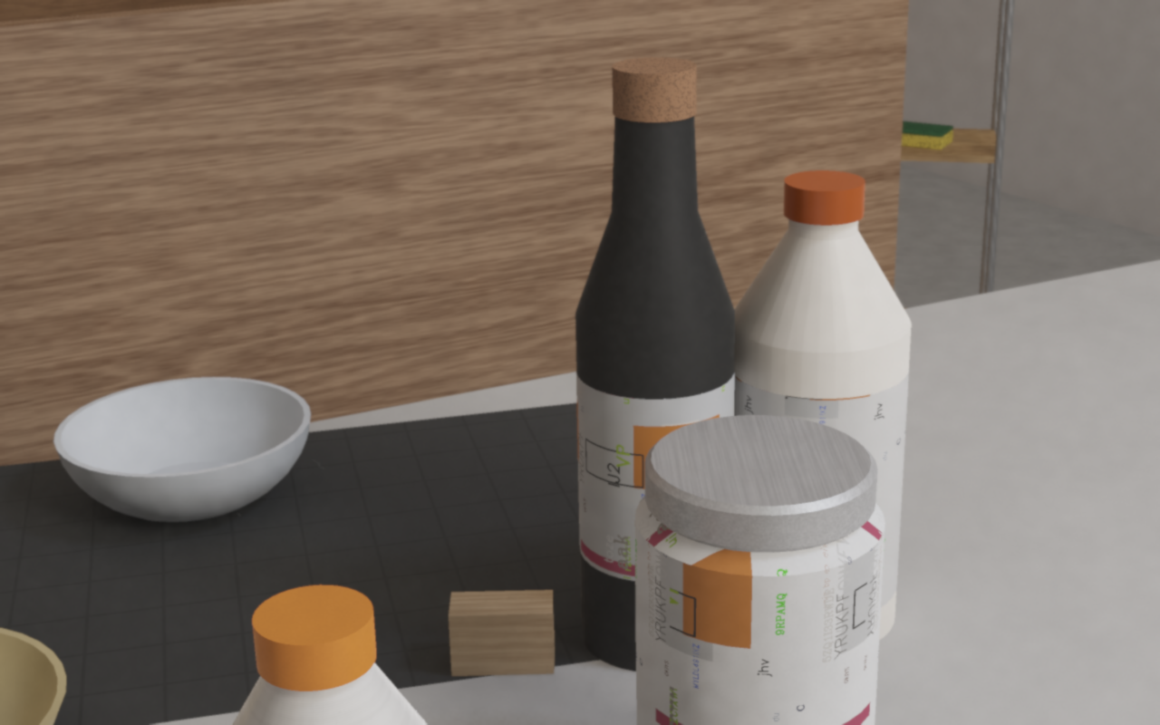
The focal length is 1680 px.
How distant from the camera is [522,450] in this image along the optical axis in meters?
0.851

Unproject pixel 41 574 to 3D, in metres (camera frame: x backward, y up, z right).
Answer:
(-0.738, -0.093, -0.237)

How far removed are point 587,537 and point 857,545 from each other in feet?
0.566

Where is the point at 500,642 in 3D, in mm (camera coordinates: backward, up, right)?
(-648, -108, -31)

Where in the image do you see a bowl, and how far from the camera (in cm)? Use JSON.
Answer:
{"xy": [184, 443], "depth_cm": 84.0}

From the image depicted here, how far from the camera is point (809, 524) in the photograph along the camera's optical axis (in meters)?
0.484

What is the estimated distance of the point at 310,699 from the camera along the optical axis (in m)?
0.414

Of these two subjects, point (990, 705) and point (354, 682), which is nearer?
point (354, 682)

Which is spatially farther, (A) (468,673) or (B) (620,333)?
(A) (468,673)

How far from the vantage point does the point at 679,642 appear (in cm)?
50.5

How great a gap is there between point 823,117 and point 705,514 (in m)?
0.955

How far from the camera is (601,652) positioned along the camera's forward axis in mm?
660

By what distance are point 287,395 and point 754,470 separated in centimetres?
37.8

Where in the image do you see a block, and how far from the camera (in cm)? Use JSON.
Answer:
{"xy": [501, 633], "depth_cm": 64.6}

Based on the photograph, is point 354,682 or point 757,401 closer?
point 354,682

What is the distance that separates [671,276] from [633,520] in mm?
95

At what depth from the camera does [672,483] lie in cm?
49.8

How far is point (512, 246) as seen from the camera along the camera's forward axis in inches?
51.52

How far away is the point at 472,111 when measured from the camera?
4.126 feet
